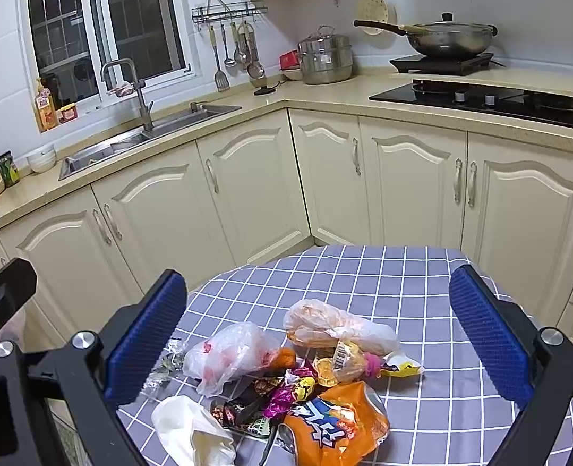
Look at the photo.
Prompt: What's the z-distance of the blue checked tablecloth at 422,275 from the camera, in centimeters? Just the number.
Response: 43.6

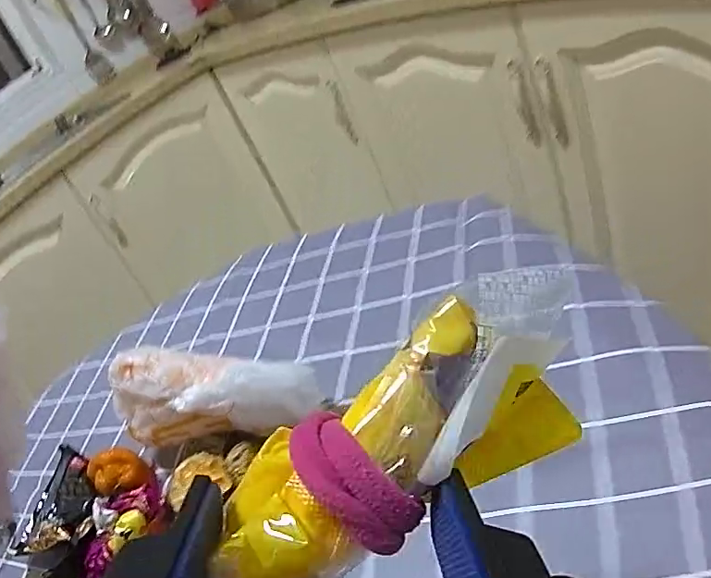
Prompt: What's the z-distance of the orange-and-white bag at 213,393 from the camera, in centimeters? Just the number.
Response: 27.5

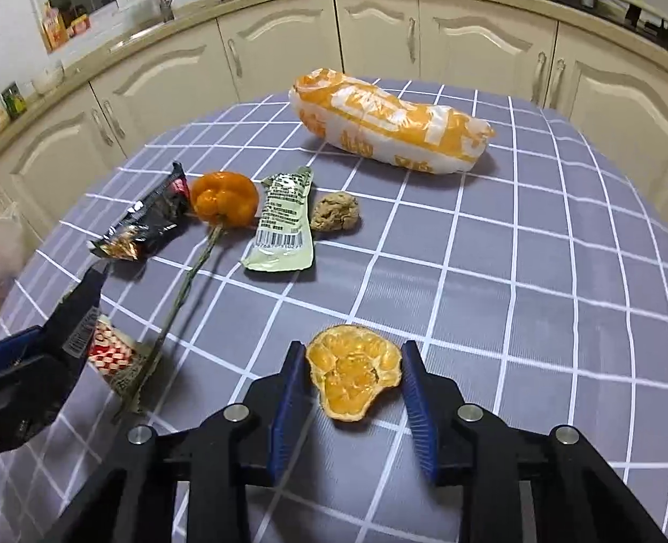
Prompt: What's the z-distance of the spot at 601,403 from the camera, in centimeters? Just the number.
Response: 9.4

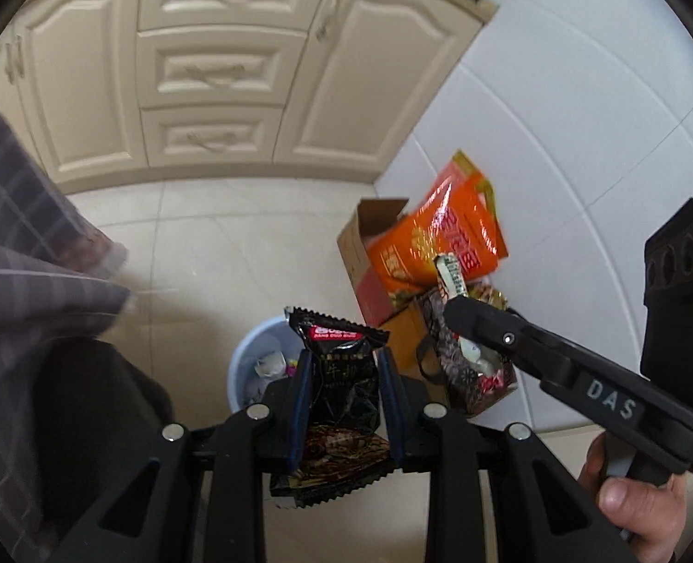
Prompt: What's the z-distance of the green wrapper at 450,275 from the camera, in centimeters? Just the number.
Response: 15.1

